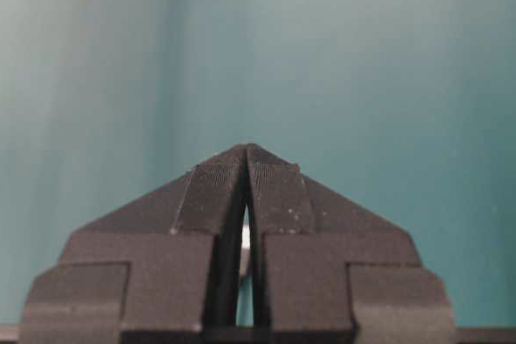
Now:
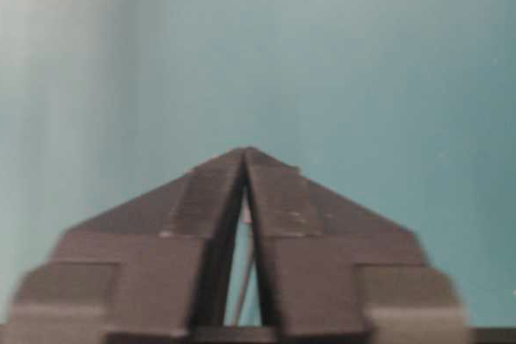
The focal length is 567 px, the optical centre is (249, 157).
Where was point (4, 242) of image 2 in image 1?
[10, 279]
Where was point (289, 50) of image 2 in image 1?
[278, 132]
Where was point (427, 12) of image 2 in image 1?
[395, 111]
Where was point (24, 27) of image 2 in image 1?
[50, 93]
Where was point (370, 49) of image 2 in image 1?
[346, 137]
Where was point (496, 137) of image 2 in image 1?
[449, 219]
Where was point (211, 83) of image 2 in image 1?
[208, 154]
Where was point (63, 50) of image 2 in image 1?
[82, 115]
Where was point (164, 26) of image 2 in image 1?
[172, 103]
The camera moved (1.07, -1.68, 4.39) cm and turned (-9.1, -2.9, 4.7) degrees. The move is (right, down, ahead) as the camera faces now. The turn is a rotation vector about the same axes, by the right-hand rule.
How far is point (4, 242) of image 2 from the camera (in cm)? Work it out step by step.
Same point in image 1: (10, 279)
Lens distortion: small
Corrected for the turn = (10, 279) rotated by (9.1, 2.9, -4.7) degrees = (55, 203)
Parallax in x = 55 - 4 = 51 px
Pixels from centre = 55 - 249 = -194 px
Depth = (focal length * move right - pixels from centre * move ahead) / parallax = (567 * 1.07 - (-194) * 4.39) / 51 = (606.69 - (-851.66)) / 51 = 1458.35 / 51 = 28.6 cm
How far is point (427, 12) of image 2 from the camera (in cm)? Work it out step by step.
Same point in image 1: (395, 111)
Lens distortion: small
Corrected for the turn = (395, 111) rotated by (9.1, 2.9, -4.7) degrees = (422, 3)
Parallax in y = 3 - 12 = -9 px, too small to triangulate
Estimated depth: about 31.1 cm
